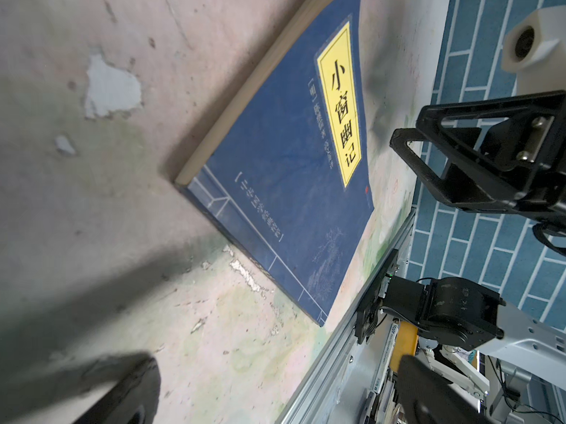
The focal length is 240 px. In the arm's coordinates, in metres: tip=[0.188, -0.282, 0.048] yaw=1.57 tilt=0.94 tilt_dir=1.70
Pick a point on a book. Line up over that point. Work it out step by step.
Book: at (289, 177)
Spot straight below the gripper: (207, 323)
Error right in the picture ≈ 0.050 m
Error up in the picture ≈ 0.058 m
Picture right, in the arm's axes = (cos(yaw), sin(yaw)) = (cos(1.57), sin(1.57)) = (0.001, 1.000)
Picture up, in the arm's axes = (-sin(yaw), cos(yaw)) = (-1.000, 0.001)
Move = error right · picture right + error up · picture up = 0.050 · (0.001, 1.000) + 0.058 · (-1.000, 0.001) = (-0.058, 0.050) m
Goal = tip + move = (0.188, -0.282) + (-0.058, 0.050) = (0.130, -0.232) m
Length of the move = √((-0.058)² + 0.050²) = 0.077 m
Lined up before the move (within 0.02 m)? 0.077 ≥ 0.02, so no
